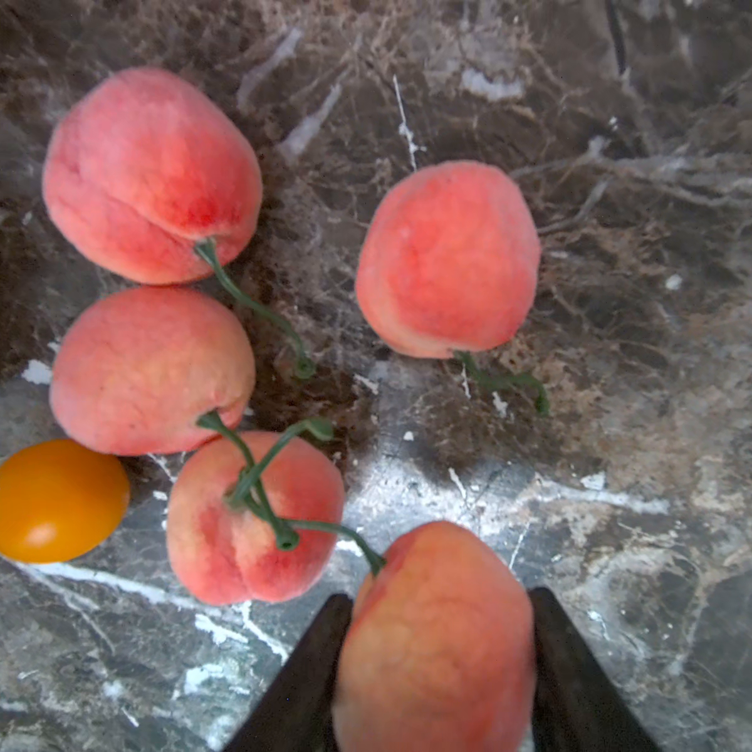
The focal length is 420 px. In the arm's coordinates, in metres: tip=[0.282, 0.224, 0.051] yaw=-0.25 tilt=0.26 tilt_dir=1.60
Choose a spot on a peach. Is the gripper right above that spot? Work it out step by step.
Peach: at (435, 664)
Spot straight below the gripper: (452, 514)
Offset right in the image ≈ 0.001 m
Offset up in the image ≈ 0.014 m (as if seen from straight overhead; perspective puts the point's pixel below the landing spot)
Image right, in the arm's axes = (cos(yaw), sin(yaw)) = (cos(-0.25), sin(-0.25)) = (0.969, -0.247)
Image up, in the arm's axes = (-sin(yaw), cos(yaw)) = (0.247, 0.969)
Move = offset right × image right + offset up × image up = 0.001 × (0.969, -0.247) + 0.014 × (0.247, 0.969) = (0.004, 0.013) m
New position = tip + move = (0.282, 0.224) + (0.004, 0.013) = (0.286, 0.237) m
Length of the move = √(0.004² + 0.013²) = 0.014 m
Lined up (within 0.02 m)? 0.014 < 0.02, so yes
